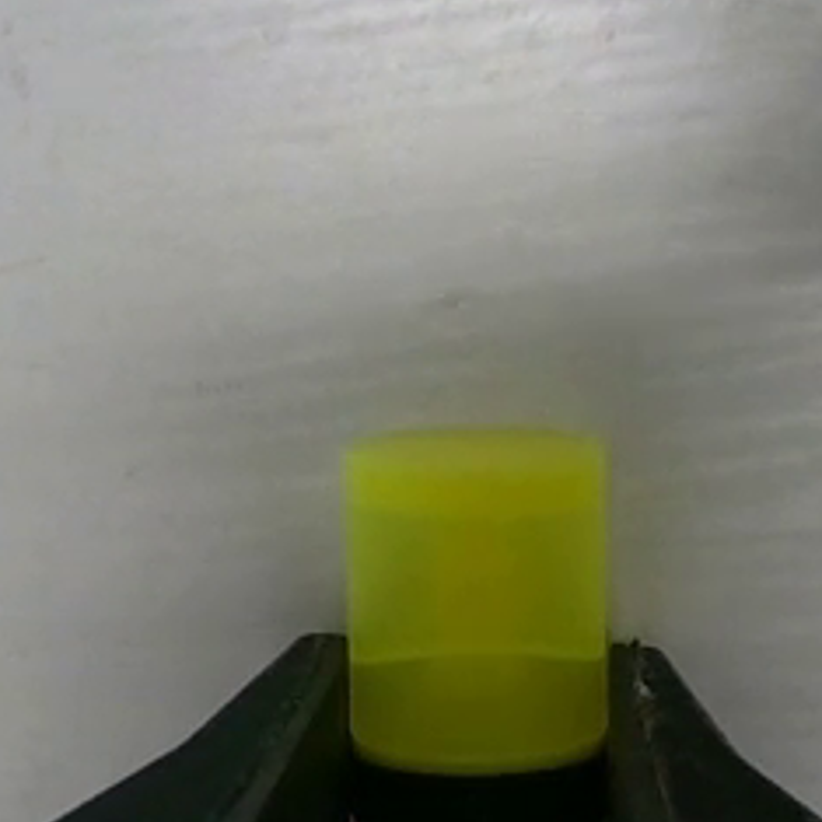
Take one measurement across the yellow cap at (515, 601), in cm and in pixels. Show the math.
True size ≈ 2.4 cm
Endpoints: (352, 605), (604, 600)
Size in the image = √((604 − 352)² + (605 − 600)²) = 252 px
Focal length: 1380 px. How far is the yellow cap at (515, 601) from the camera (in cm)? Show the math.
Distance from the camera = focal length × true size ÷ size in the image = 1380 × 2.4 ÷ 252 = 13.1 cm
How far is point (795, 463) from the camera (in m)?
0.145
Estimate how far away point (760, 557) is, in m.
0.148
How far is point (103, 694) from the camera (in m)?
0.153
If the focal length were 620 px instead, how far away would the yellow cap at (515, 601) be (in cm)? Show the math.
Distance from the camera = focal length × true size ÷ size in the image = 620 × 2.4 ÷ 252 = 5.9 cm
